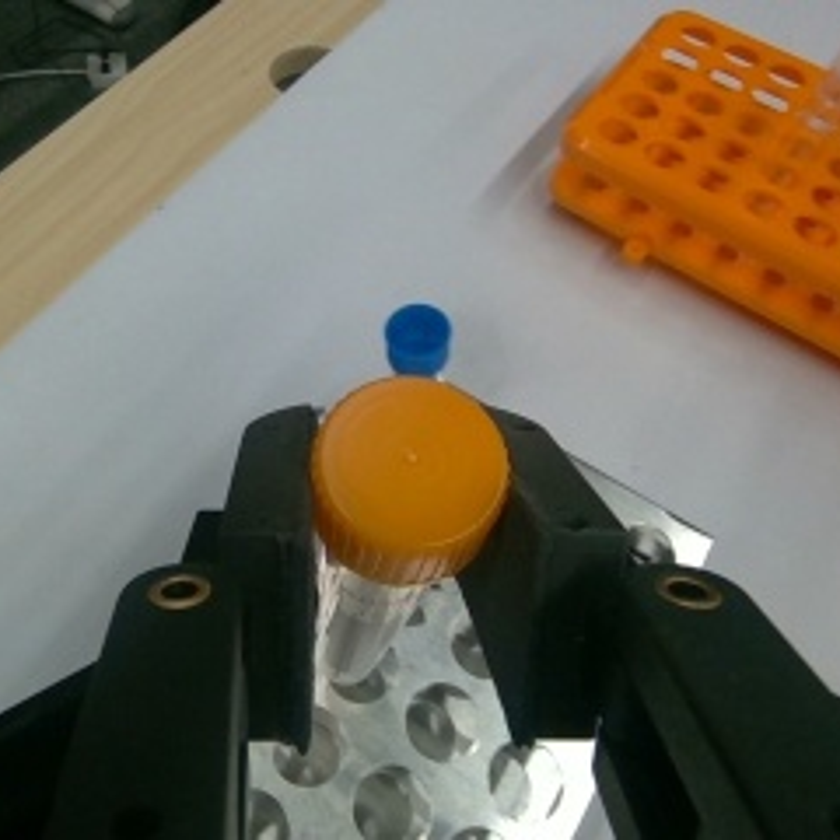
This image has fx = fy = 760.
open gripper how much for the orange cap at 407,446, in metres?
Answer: 0.02m
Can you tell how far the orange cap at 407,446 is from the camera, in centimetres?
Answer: 9cm
